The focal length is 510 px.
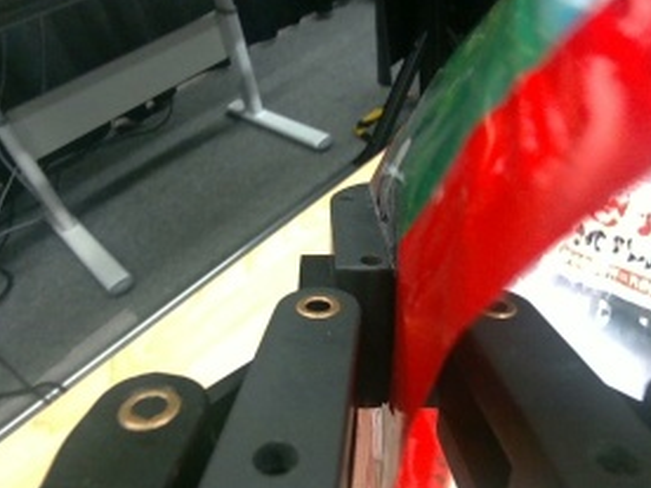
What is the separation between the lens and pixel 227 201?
1.57m

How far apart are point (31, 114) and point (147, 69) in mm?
369

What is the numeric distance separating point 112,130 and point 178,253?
0.78m

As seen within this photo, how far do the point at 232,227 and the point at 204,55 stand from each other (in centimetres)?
63.7

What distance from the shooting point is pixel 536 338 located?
0.07 m

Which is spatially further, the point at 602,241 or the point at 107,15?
the point at 107,15

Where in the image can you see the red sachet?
(597, 168)

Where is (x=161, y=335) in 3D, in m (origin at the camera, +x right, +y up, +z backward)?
(-0.118, -0.067, -0.374)

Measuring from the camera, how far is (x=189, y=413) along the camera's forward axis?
2.39 inches

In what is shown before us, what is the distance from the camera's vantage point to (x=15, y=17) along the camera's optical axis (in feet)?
2.99

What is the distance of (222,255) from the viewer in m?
1.40

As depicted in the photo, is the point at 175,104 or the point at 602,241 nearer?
the point at 602,241

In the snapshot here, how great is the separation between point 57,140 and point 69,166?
0.43 m

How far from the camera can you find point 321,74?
2114 millimetres

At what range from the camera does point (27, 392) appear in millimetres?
1181

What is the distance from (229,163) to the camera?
67.87 inches

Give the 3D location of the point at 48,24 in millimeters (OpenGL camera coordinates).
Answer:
(-850, 674, -1600)

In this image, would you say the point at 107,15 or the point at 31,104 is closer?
the point at 31,104
